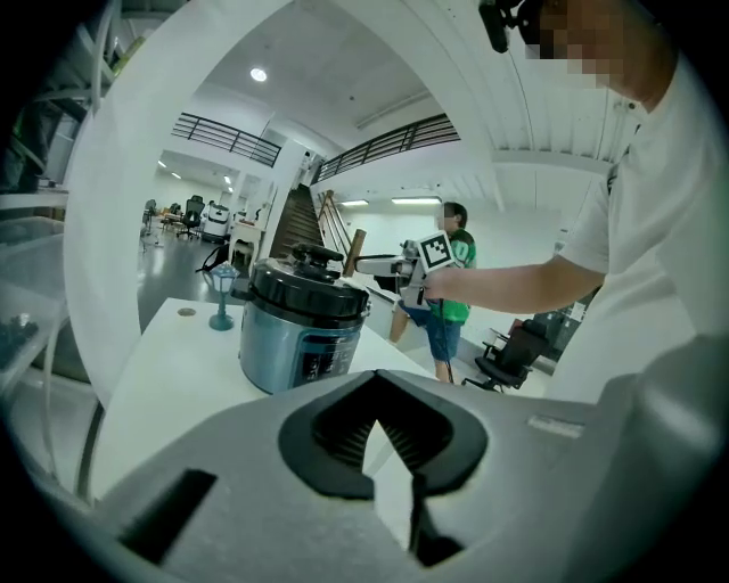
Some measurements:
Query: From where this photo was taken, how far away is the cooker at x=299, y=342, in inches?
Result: That's 9.5in.
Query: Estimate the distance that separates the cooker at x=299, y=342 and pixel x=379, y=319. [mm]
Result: Close to 2424mm.
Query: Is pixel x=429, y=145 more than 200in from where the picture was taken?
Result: No.
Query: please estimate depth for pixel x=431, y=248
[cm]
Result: It's roughly 30.9cm from the lens.
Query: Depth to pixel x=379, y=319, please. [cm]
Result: 261.7cm, roughly.
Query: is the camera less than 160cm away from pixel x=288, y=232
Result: No.
